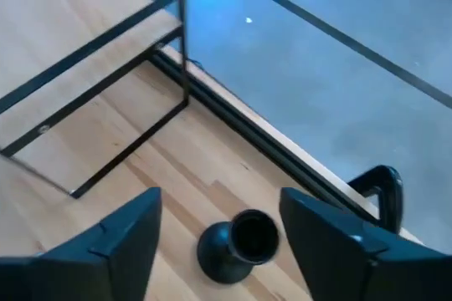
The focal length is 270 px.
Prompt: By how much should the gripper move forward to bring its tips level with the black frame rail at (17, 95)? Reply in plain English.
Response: The forward distance from the fingertips along the approach axis to the black frame rail at (17, 95) is 99 millimetres.

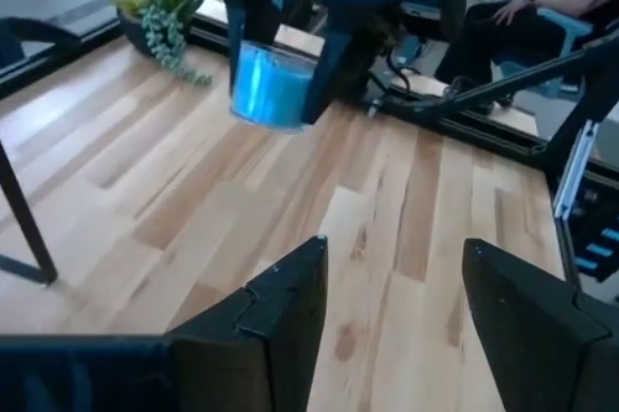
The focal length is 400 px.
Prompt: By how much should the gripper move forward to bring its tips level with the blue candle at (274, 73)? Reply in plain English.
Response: The forward distance from the fingertips along the approach axis to the blue candle at (274, 73) is 144 millimetres.

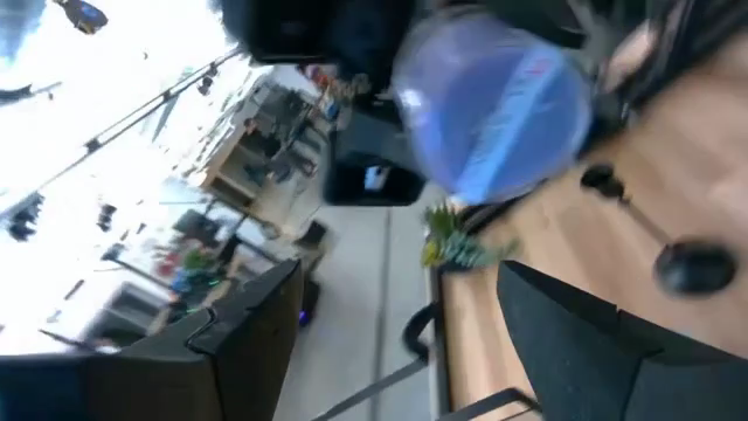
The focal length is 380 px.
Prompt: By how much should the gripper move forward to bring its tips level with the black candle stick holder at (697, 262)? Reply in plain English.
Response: The forward distance from the fingertips along the approach axis to the black candle stick holder at (697, 262) is 251 millimetres.

